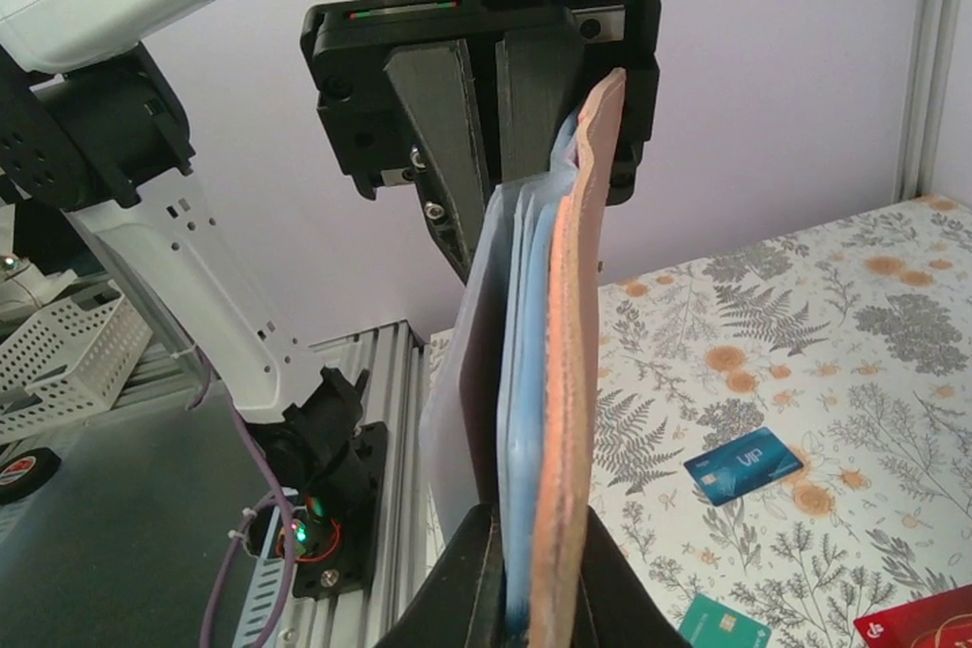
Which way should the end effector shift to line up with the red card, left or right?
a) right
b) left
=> a)
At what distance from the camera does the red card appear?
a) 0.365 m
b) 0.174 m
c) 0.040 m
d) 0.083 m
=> a)
